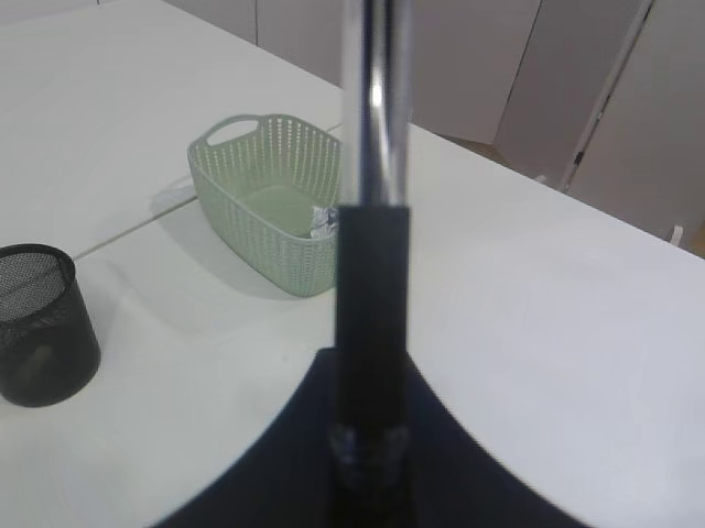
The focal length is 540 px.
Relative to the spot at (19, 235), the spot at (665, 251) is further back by 89 mm.
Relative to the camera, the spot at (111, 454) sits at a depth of 410 mm.
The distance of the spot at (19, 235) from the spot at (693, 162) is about 1696 mm.
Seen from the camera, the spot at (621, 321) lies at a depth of 566 mm.
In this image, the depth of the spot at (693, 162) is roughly 1588 mm.
